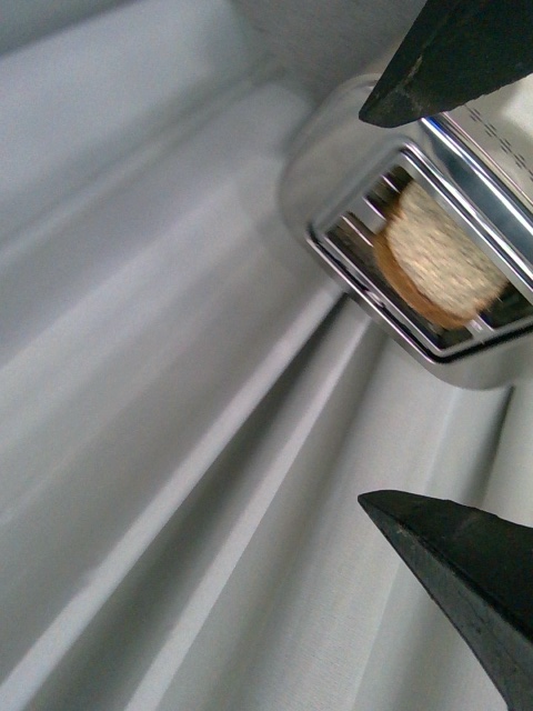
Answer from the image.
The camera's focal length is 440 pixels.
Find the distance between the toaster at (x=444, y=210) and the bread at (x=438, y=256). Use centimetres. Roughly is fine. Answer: 3cm
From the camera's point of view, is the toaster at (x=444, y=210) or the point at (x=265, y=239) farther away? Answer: the point at (x=265, y=239)
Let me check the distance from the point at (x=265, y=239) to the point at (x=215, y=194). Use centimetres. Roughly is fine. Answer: 8cm
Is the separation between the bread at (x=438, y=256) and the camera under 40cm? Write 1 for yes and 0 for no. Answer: 1
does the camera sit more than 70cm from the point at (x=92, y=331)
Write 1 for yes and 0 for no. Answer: 0
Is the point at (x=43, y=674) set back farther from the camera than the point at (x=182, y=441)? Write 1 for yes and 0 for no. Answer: 0
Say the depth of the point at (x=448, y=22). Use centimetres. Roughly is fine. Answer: 7cm
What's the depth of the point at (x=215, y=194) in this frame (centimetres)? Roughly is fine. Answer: 41cm
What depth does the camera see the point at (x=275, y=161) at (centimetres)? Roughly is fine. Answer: 46cm
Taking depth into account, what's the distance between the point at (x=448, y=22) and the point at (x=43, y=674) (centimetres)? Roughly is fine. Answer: 35cm
